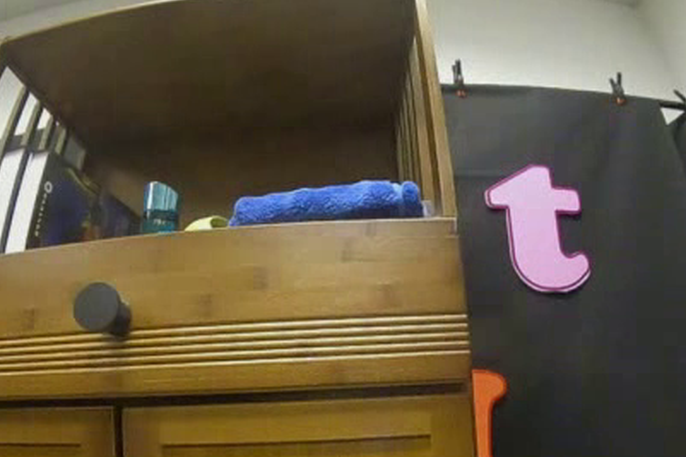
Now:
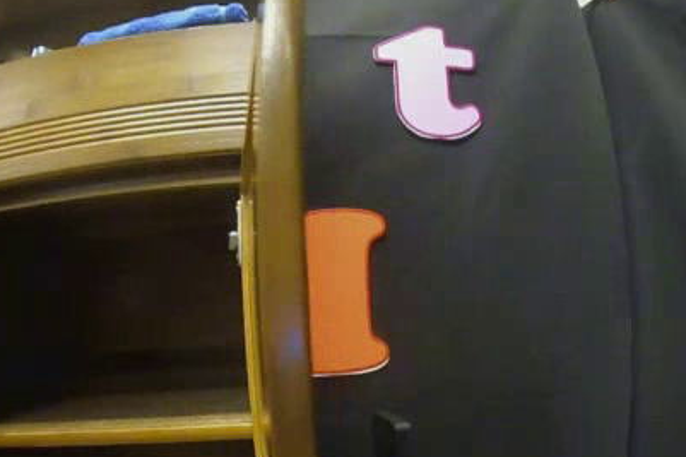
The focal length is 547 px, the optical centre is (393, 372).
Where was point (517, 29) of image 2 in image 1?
[615, 162]
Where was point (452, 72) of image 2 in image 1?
[561, 217]
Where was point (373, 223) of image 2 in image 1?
[494, 383]
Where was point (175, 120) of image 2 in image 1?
[380, 340]
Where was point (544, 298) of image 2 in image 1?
[655, 443]
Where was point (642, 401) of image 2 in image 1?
out of view
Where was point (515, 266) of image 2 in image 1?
[628, 413]
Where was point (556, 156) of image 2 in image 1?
[661, 298]
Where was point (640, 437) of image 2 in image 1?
out of view
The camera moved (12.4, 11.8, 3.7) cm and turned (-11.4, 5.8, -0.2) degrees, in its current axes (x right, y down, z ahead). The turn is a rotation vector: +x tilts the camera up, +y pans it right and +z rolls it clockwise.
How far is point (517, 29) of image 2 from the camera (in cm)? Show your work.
Same point in image 1: (615, 162)
Lens distortion: too large to triangulate
Depth by eye ≈ 100.4 cm
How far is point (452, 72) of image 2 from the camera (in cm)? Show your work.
Same point in image 1: (561, 217)
Lens distortion: too large to triangulate
Depth by eye ≈ 99.0 cm
